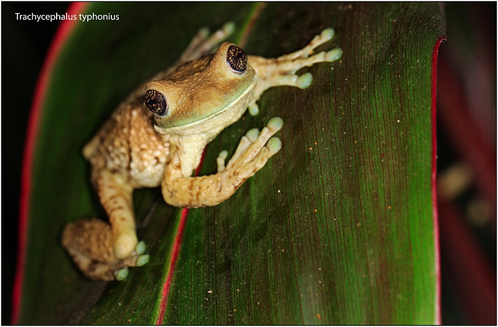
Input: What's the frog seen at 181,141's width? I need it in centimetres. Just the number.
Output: 3.6
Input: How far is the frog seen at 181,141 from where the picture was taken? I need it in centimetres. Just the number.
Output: 12.9
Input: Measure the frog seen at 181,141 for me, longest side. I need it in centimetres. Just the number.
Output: 8.6
